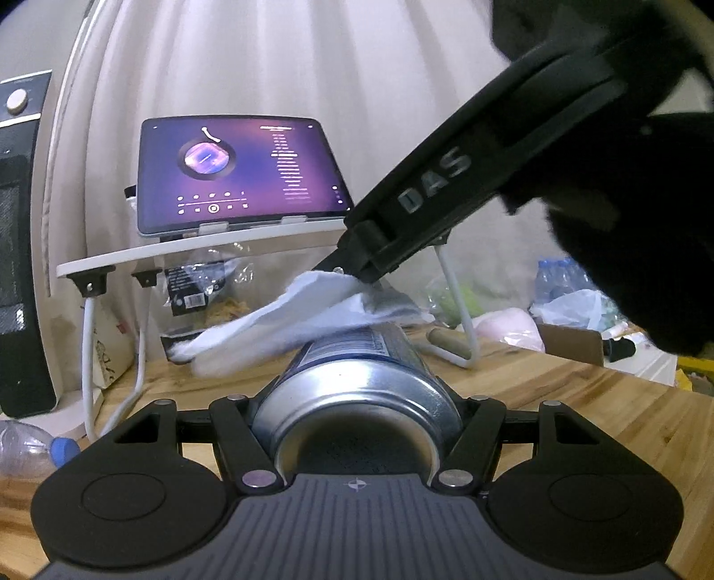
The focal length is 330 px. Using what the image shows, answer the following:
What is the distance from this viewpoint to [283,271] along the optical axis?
0.729 metres

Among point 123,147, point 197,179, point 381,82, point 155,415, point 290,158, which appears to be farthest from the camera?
point 381,82

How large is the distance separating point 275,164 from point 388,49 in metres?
0.687

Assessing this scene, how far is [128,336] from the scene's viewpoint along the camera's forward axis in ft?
2.071

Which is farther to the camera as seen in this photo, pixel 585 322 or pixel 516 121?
pixel 585 322

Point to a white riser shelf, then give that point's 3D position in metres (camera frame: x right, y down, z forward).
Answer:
(171, 246), at (-0.159, -0.048, 0.252)

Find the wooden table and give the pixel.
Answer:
(595, 390)

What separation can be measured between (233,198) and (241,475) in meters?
0.297

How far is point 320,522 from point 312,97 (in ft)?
2.712

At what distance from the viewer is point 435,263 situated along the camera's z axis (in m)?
0.827

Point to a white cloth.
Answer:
(286, 321)

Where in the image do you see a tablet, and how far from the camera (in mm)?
(237, 174), 316 mm

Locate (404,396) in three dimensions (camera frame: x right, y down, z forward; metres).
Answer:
(0.013, 0.026, 0.090)

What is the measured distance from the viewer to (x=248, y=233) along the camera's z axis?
275 mm

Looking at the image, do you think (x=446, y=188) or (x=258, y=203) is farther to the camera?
(x=258, y=203)

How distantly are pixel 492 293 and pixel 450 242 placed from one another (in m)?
0.180

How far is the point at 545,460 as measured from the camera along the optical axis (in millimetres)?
60

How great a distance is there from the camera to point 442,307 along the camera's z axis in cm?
80.4

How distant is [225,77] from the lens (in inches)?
24.33

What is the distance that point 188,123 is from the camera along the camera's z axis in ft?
1.025

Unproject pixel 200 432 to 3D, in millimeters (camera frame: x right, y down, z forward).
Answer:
(-48, 40, 89)

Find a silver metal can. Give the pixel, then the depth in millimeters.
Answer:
(357, 393), 88 millimeters
